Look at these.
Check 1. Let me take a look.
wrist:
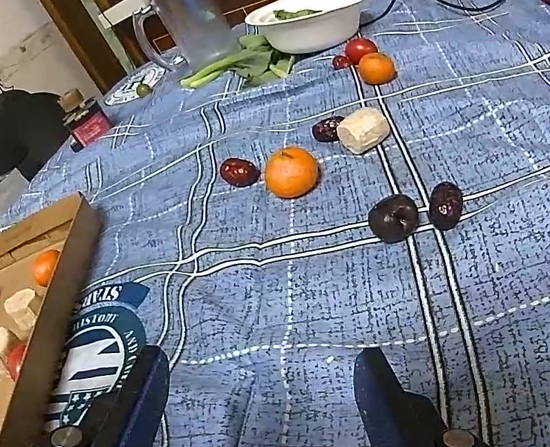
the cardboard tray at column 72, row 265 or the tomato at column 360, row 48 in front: cardboard tray
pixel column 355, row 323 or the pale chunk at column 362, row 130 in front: pixel column 355, row 323
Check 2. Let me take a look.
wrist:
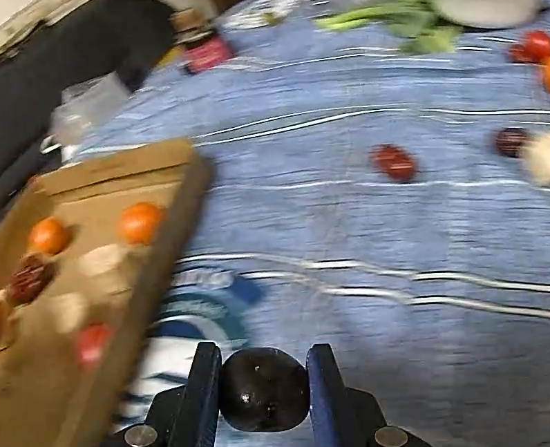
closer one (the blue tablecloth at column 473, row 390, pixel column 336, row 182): blue tablecloth at column 473, row 390
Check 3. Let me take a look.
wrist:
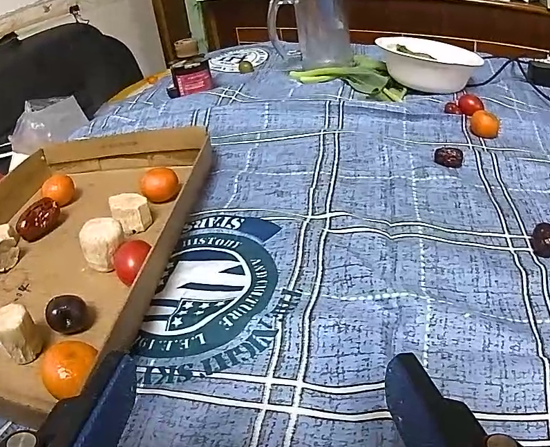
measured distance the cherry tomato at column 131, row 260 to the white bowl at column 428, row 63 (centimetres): 42.1
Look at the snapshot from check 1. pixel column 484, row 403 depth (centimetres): 14.3
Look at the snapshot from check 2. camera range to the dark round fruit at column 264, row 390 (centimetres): 11.0
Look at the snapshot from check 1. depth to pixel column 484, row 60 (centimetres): 32.7
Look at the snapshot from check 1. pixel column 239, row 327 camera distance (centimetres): 22.4
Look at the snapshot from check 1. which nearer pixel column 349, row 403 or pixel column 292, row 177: pixel column 349, row 403
